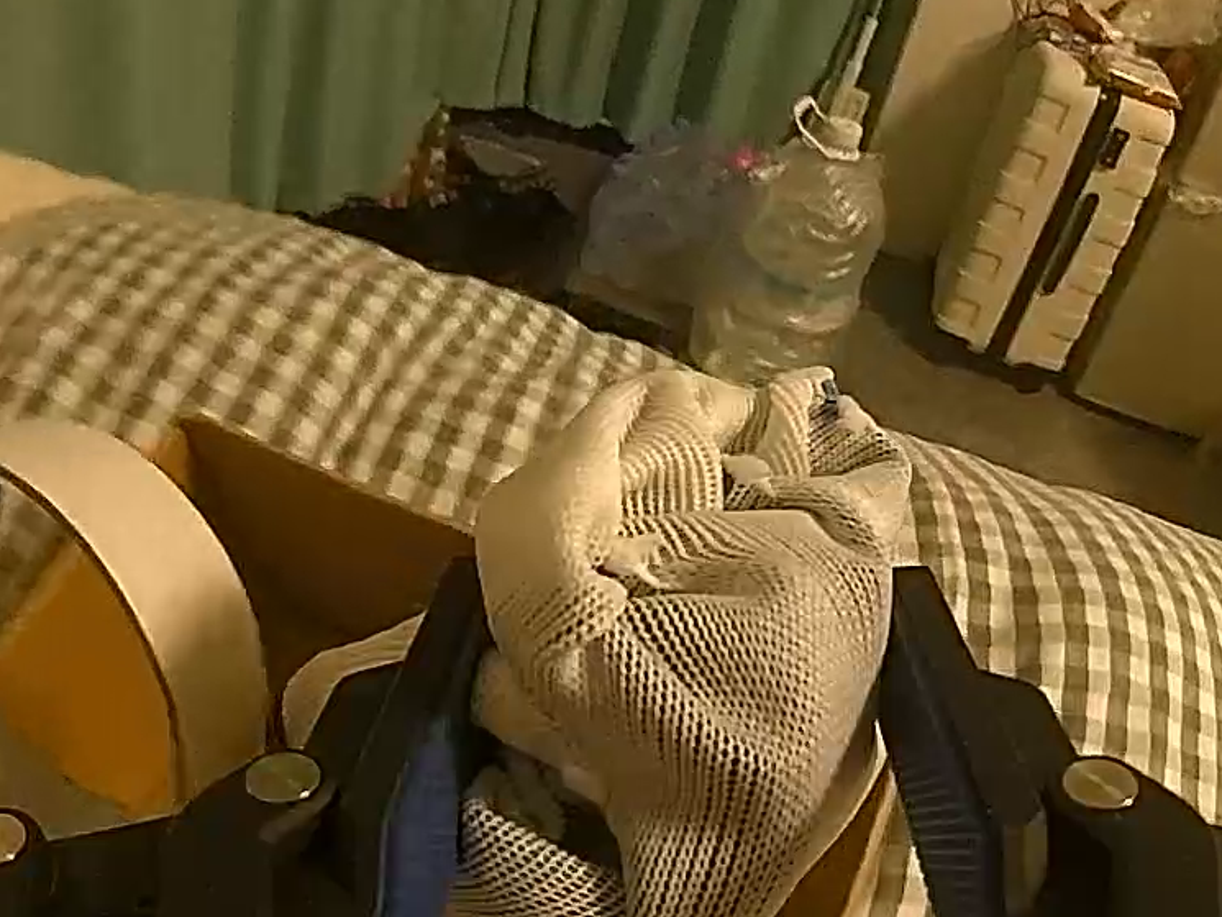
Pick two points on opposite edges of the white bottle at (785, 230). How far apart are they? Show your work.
Actual size ≈ 22.9 cm
Opposite edges: (739, 214), (870, 261)
Apparent size = √((870 − 739)² + (261 − 214)²) = 139 px
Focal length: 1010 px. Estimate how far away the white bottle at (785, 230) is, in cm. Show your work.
Depth = focal length × actual size / apparent size = 1010 × 22.9 / 139 = 166.4 cm
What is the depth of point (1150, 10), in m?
1.776
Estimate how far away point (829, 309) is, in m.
1.671
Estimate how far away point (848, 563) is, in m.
0.106
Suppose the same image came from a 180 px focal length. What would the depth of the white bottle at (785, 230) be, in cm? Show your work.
Depth = focal length × actual size / apparent size = 180 × 22.9 / 139 = 29.7 cm
